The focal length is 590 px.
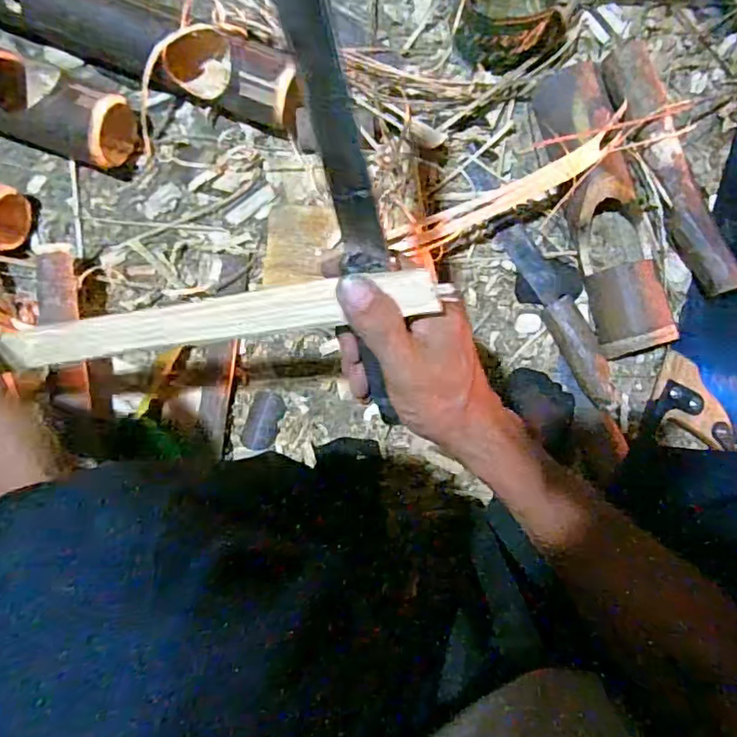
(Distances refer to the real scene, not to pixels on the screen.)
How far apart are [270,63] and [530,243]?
32.2cm

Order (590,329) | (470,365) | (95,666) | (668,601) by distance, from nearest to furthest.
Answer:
(470,365), (668,601), (95,666), (590,329)

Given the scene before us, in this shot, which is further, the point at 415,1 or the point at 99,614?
the point at 415,1

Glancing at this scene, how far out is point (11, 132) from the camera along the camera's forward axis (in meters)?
0.59

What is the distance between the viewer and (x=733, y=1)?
59.0cm

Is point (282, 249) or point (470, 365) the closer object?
point (470, 365)

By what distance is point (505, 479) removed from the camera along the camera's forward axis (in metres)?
0.35

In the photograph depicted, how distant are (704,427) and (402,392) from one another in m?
0.45

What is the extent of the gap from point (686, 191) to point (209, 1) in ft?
1.65

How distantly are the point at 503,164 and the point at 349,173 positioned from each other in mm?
374

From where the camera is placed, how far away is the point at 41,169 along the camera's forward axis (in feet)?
2.14

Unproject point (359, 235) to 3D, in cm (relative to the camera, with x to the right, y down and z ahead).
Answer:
(-0.2, -7.4, 32.5)

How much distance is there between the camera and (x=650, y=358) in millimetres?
633

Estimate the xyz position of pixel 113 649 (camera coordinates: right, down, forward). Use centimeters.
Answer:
(-21.4, 24.2, 56.0)

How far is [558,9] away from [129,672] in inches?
31.07

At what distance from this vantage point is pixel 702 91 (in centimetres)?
60.3

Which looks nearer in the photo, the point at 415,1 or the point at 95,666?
the point at 95,666

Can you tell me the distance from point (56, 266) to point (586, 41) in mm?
592

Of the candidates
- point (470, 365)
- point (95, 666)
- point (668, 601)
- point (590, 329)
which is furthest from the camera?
point (590, 329)

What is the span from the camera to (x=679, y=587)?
1.600 ft

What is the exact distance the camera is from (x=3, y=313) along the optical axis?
2.107 feet

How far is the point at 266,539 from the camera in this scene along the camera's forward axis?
2.078ft

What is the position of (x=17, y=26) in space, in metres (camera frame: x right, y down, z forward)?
(-0.323, -0.324, 0.598)
